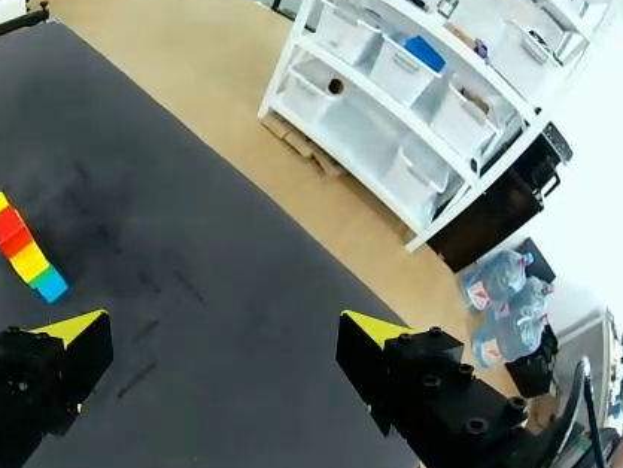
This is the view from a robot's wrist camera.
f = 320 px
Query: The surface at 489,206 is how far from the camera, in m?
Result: 1.407m
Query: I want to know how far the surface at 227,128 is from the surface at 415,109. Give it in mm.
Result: 935mm
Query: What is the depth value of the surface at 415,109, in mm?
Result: 1279mm
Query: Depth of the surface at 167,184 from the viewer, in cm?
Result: 39.1cm
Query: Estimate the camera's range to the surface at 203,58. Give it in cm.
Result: 175.6cm
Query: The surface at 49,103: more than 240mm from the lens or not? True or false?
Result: true
